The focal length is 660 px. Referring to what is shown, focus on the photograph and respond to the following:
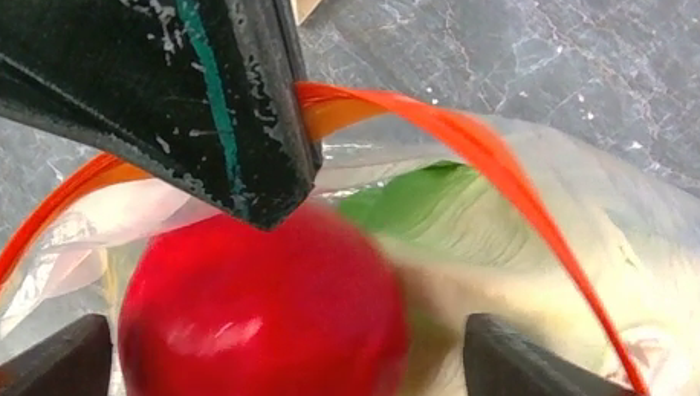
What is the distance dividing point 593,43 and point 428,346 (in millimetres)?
259

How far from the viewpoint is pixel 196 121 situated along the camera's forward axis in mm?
91

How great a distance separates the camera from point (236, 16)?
0.265ft

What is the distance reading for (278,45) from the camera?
0.09 metres

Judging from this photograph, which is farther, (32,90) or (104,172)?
(104,172)

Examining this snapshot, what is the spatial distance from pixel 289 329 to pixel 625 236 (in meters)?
0.08

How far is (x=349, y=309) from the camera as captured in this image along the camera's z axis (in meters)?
0.13

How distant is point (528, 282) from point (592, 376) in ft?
0.13

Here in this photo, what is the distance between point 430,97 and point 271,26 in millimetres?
270

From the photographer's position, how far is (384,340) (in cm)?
13.8

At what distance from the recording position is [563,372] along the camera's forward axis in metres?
0.11

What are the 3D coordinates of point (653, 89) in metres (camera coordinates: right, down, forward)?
(0.152, -0.054, 0.351)

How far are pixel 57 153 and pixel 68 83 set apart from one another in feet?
0.90

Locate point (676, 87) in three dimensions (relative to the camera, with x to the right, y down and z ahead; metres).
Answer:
(0.163, -0.055, 0.352)

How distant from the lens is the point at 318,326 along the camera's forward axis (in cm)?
12.8

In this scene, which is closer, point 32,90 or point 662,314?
point 32,90

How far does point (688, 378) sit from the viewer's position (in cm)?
14.1

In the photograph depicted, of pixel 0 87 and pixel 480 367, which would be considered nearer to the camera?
pixel 0 87

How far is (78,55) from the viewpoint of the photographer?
0.280ft

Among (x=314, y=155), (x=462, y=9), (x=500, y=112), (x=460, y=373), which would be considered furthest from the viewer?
(x=462, y=9)

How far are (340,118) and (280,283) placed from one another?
0.04 meters

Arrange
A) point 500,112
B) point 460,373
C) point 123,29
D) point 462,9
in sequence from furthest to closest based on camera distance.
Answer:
point 462,9 > point 500,112 > point 460,373 > point 123,29

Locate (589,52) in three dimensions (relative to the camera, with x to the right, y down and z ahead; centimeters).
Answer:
(12.3, -7.4, 36.0)
